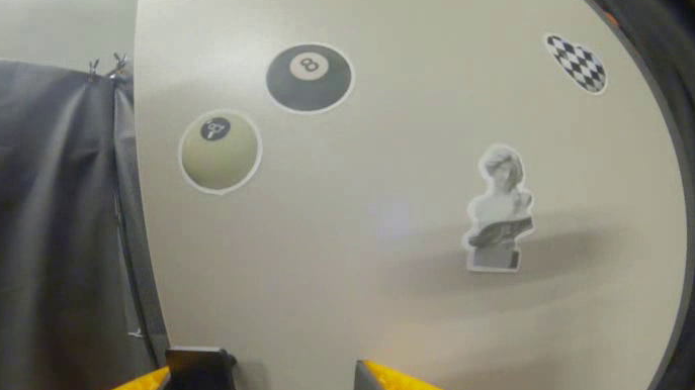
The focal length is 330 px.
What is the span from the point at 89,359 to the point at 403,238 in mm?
716

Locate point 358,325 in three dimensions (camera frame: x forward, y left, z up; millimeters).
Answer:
(126, -7, -61)

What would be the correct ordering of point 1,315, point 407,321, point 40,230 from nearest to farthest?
1. point 407,321
2. point 1,315
3. point 40,230

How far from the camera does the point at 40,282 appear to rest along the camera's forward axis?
40.8 centimetres

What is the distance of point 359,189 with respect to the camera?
0.433 feet

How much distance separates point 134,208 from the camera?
0.59 metres

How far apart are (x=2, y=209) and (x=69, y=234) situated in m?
0.17

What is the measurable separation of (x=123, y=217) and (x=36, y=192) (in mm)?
211

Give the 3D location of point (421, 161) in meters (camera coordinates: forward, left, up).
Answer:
(0.134, -0.031, 0.016)

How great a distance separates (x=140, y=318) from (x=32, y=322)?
242 millimetres

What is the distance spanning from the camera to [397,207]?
132 millimetres

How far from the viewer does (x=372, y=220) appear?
13.1cm

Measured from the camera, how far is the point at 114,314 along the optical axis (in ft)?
1.75

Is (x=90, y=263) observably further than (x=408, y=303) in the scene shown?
Yes

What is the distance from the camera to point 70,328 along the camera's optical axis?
16.99 inches

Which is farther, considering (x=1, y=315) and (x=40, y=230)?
(x=40, y=230)

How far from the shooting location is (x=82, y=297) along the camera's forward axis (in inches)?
19.03

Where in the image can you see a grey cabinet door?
(406, 287)
